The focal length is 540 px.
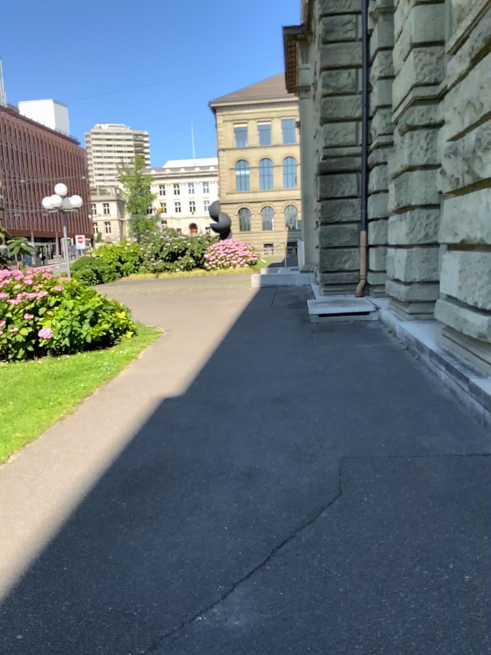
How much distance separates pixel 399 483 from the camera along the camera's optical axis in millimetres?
3201

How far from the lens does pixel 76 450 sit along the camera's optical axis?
4023 millimetres

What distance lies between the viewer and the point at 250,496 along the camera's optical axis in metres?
3.15

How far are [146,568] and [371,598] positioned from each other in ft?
3.37

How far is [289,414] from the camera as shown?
450 cm

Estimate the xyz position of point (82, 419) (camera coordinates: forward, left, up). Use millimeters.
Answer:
(4758, 1434, -876)

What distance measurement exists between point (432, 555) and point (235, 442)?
5.75 feet

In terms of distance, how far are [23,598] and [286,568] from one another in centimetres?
116

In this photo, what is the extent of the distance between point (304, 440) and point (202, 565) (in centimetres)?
158

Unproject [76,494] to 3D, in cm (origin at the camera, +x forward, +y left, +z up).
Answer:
(331, 103, -106)

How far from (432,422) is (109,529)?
2.53 m

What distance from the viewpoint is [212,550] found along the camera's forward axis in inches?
104

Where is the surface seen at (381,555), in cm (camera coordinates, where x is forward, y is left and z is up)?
(252, -64, -110)

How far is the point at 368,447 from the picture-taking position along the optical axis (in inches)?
147

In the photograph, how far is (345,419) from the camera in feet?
14.1

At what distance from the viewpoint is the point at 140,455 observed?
3.83 m

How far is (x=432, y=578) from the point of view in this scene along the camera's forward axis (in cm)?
233
